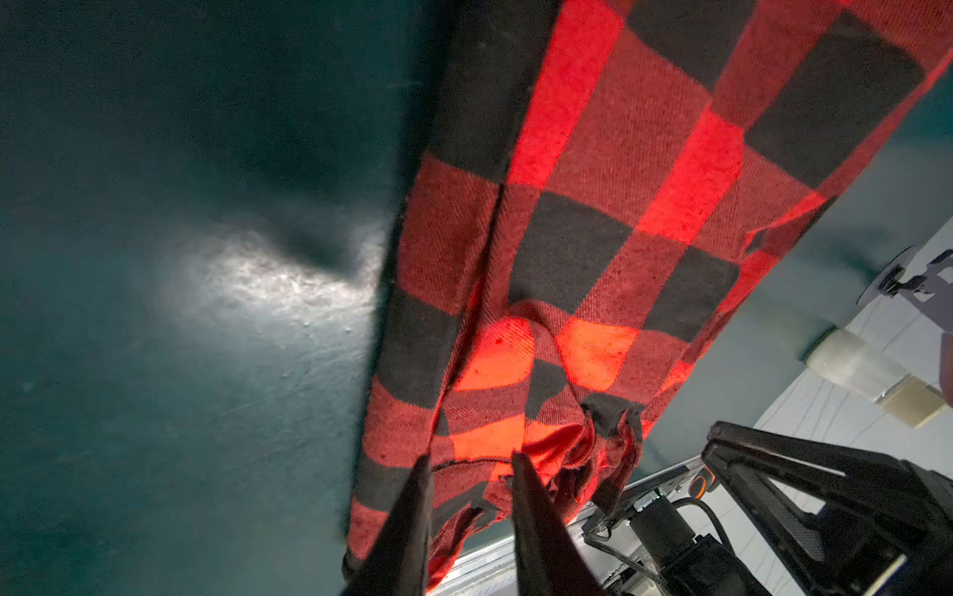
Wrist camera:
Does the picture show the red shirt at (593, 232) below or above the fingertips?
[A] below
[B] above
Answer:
B
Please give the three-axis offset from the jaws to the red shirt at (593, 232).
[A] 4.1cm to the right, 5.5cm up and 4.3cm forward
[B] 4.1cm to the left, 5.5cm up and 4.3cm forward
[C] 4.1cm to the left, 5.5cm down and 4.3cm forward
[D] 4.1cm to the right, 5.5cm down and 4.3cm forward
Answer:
A
